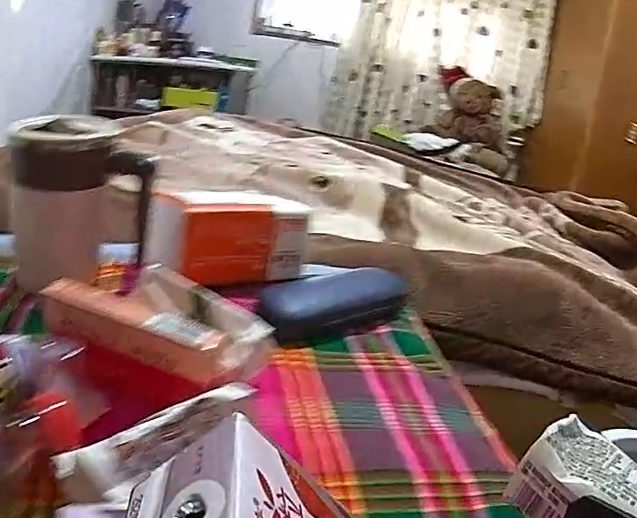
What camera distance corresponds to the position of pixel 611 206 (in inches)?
69.81

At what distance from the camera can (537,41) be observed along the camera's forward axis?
8.018 ft

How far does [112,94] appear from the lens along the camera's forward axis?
2.43 meters

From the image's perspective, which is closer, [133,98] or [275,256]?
[275,256]

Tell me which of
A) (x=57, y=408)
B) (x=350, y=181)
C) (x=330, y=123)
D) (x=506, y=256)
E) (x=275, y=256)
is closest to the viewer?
(x=57, y=408)

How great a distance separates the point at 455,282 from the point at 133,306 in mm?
538

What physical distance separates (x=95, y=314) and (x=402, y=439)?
0.628 feet

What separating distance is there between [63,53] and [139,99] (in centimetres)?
48.2

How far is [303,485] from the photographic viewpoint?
118 mm

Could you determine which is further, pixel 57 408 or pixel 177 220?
pixel 177 220

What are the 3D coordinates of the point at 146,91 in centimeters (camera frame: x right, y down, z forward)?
(-78.9, -84.8, 247.0)

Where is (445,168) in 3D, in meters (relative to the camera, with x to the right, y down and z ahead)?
(0.479, -0.353, 2.006)

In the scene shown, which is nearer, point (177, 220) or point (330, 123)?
point (177, 220)

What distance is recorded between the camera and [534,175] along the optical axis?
2.48m

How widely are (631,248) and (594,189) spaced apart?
779mm

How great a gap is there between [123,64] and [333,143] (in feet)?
4.15

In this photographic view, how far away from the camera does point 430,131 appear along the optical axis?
102.99 inches

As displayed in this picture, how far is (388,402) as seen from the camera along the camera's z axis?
345mm

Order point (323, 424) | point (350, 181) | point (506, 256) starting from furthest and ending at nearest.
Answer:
point (350, 181), point (506, 256), point (323, 424)

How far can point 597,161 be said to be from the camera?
195.6cm

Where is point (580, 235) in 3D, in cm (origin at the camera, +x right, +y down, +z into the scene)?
(75.5, -10.8, 144.8)

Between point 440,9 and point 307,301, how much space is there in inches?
101.20

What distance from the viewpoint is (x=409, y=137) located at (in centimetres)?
255.3
